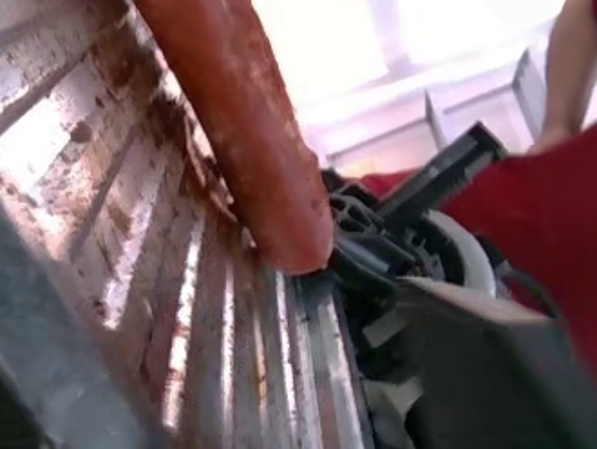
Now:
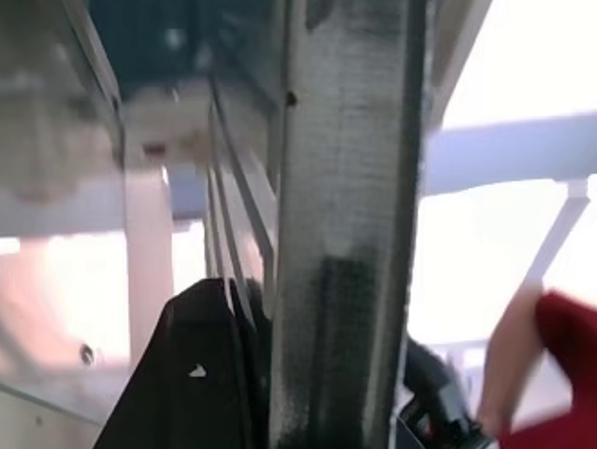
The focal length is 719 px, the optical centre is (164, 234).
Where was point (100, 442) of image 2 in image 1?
on the gripper
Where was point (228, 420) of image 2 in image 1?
on the gripper
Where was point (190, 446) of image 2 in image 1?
on the gripper
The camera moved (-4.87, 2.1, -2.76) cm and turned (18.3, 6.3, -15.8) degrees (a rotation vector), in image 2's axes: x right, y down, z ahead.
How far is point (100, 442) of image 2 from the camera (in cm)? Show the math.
Match in image 1: it moves with the camera, so can't triangulate
Estimated depth: about 6.7 cm
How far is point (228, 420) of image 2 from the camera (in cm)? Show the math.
Match in image 1: it moves with the camera, so can't triangulate
Estimated depth: about 6.5 cm
